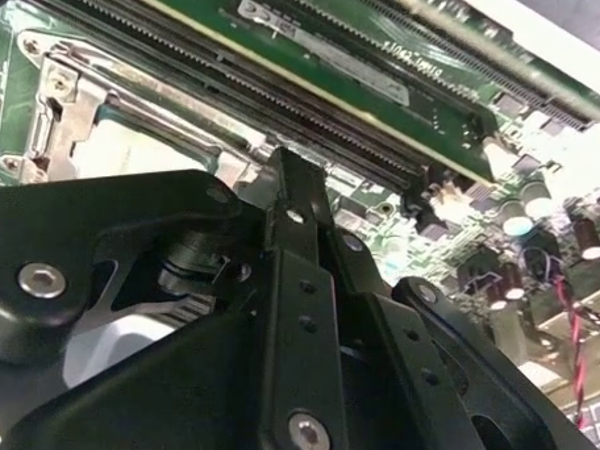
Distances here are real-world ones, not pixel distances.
point (x=182, y=200) to point (x=473, y=100) straight line = 91 mm
point (x=542, y=330) to point (x=199, y=1) straight line = 162 mm
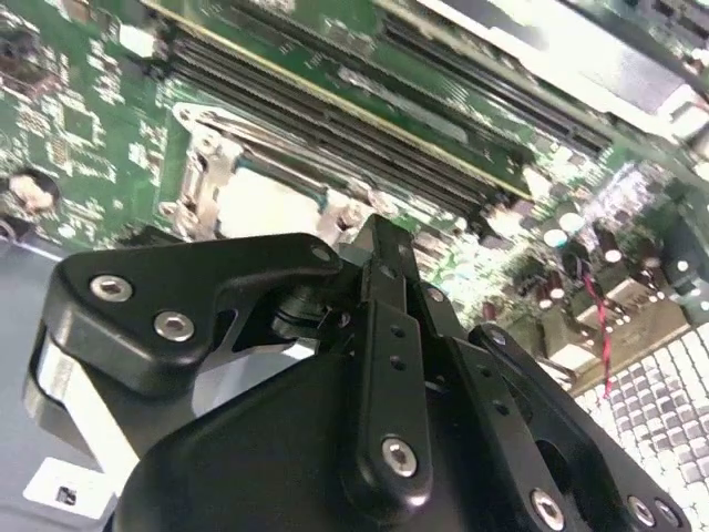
point (x=454, y=446) to point (x=304, y=484) straight line = 33 mm
point (x=685, y=316) to point (x=588, y=463) straight line = 115 mm
